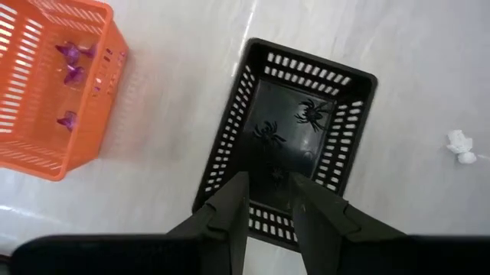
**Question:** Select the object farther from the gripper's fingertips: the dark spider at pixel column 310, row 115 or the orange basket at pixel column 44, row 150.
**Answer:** The orange basket

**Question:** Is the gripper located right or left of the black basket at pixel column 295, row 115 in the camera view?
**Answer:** Left

